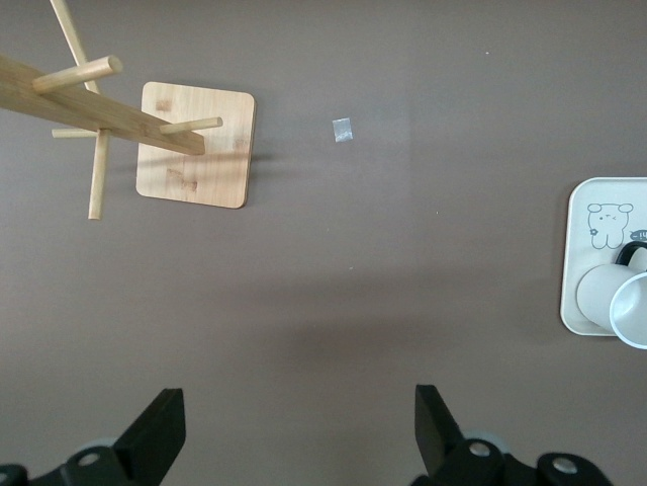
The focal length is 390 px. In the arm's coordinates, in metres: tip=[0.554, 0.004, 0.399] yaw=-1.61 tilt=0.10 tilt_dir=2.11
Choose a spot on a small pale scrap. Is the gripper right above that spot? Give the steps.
Small pale scrap: pixel (343, 130)
Where the gripper would land: (343, 250)
Gap right in the image ~ 0.002 m
Gap up in the image ~ 0.168 m
Image right, in the arm's axes = (cos(yaw), sin(yaw)) = (cos(-1.61), sin(-1.61)) = (-0.039, -0.999)
Image up, in the arm's axes = (-sin(yaw), cos(yaw)) = (0.999, -0.039)
Move = gap right * image right + gap up * image up = 0.002 * (-0.039, -0.999) + 0.168 * (0.999, -0.039) = (0.168, -0.009) m
Goal = tip + move = (0.554, 0.004) + (0.168, -0.009) = (0.722, -0.005) m
Distance to move = sqrt(0.168**2 + (-0.009)**2) = 0.168 m
Lined up (within 0.02 m)? 0.168 >= 0.02, so no
